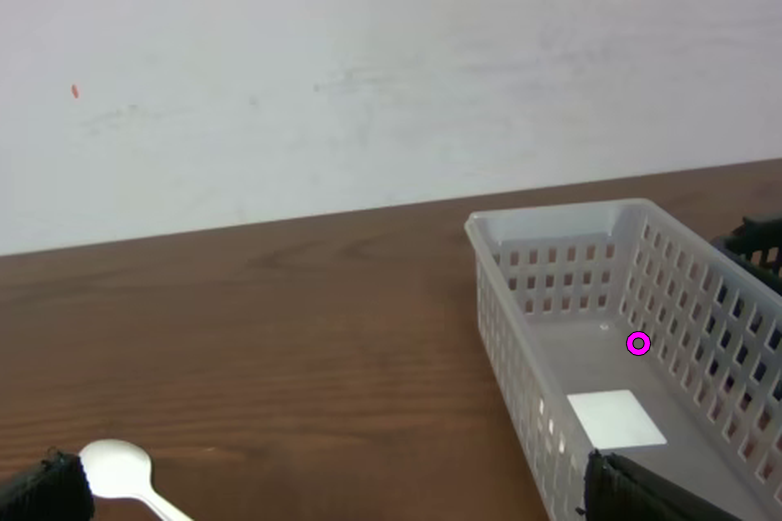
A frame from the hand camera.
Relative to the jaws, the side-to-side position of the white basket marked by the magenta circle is 213 mm to the right.
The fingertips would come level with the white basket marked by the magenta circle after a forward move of 243 mm.
